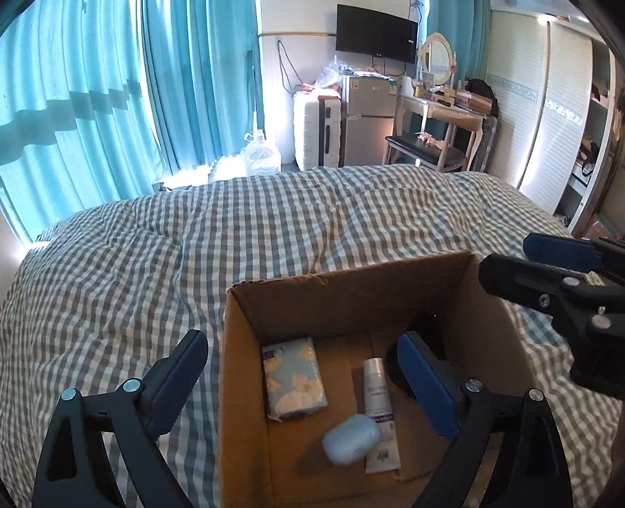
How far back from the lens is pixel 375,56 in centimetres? 156.9 centimetres
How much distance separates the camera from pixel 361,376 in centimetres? 22.8 centimetres
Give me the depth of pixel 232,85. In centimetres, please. 162.7 centimetres
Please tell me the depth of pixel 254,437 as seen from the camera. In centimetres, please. 15.3 centimetres
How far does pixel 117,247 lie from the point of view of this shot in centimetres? 33.5 centimetres
